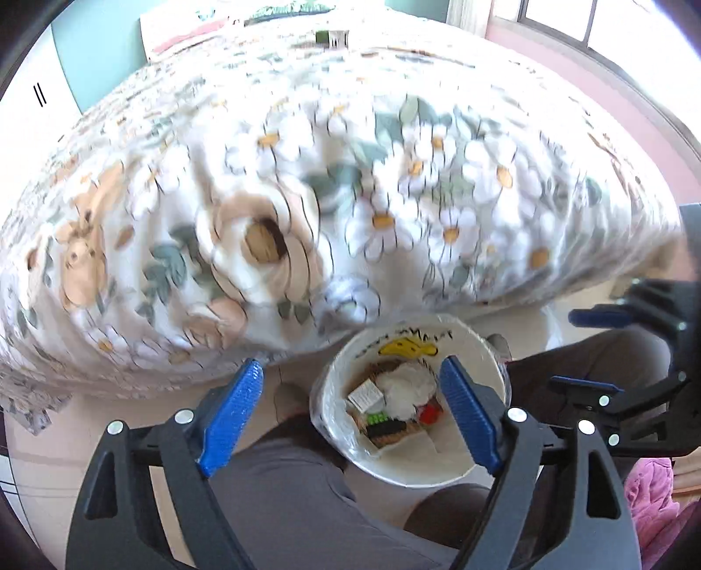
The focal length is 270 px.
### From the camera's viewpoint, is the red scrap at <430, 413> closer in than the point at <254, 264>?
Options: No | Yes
No

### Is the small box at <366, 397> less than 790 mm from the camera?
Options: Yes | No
Yes

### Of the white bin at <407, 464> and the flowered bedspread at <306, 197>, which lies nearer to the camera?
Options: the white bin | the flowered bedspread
the flowered bedspread

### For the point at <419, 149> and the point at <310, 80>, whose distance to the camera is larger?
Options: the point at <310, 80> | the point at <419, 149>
the point at <310, 80>

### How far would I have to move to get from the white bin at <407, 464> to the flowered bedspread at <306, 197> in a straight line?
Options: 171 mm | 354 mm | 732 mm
354 mm

